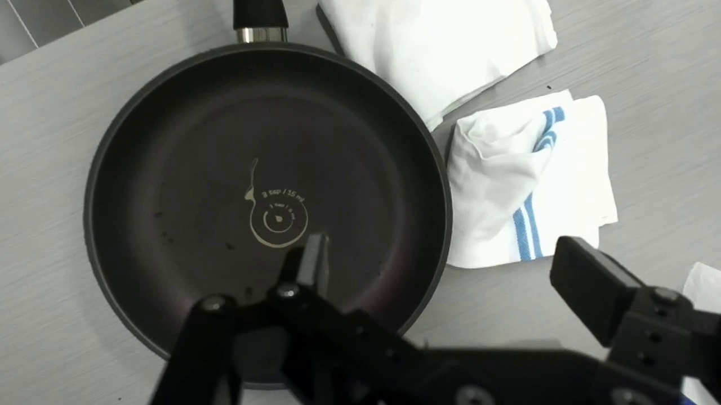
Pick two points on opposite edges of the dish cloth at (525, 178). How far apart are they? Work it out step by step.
Physical span ≈ 15.6 cm
Edges: (517, 103), (535, 258)
Span in pixels = sqrt((535 - 517)^2 + (258 - 103)^2) = 156 px
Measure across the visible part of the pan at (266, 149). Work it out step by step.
Physical span ≈ 29.9 cm
Edges: (85, 192), (438, 153)
Span in pixels = sqrt((438 - 85)^2 + (192 - 153)^2) = 355 px
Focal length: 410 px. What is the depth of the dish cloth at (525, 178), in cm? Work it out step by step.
Depth = focal length * physical span / span in pixels = 410 * 15.6 / 156 = 41.0 cm
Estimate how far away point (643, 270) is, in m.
0.479
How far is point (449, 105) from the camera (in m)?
0.380
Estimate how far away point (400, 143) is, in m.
0.390
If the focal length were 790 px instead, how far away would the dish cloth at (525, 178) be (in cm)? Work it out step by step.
Depth = focal length * physical span / span in pixels = 790 * 15.6 / 156 = 79.0 cm
